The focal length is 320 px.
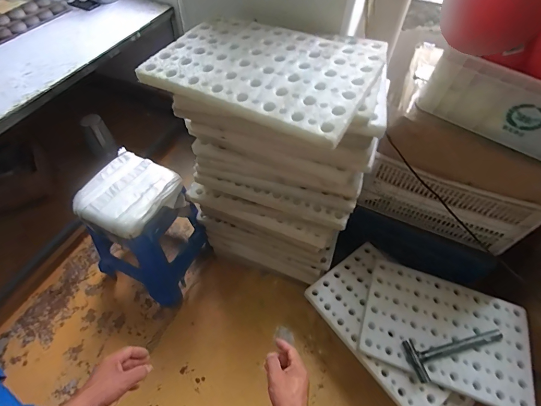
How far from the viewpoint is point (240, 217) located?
1218 mm

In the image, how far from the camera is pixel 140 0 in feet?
5.027

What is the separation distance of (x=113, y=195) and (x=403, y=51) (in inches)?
46.10

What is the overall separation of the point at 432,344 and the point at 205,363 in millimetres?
846

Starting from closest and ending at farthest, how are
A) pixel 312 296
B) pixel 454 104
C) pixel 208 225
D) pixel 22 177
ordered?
pixel 454 104 → pixel 312 296 → pixel 208 225 → pixel 22 177

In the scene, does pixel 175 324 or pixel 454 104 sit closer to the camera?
pixel 454 104

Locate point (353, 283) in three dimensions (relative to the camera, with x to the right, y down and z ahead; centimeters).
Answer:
(32.6, 31.3, 128.9)

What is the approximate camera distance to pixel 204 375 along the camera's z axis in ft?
4.210

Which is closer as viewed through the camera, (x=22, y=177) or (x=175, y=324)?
(x=175, y=324)

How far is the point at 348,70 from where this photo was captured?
79.0 cm

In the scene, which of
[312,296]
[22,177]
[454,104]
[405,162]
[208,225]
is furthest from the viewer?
[22,177]

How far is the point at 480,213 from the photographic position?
1.111 meters

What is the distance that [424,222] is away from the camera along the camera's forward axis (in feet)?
4.123

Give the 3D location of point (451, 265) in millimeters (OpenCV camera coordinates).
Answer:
(703, 241, 1291)

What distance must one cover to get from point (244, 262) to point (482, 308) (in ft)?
3.013

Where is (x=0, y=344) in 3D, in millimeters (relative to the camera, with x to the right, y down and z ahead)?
(-1124, 587, 1318)

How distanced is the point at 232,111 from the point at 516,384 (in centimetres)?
121.2

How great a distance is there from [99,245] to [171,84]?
0.982m

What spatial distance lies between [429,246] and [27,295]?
175.1cm

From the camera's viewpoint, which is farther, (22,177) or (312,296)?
(22,177)

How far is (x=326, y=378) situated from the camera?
50.31 inches

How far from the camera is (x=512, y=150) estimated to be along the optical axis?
0.928 m

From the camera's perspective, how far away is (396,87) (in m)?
1.237
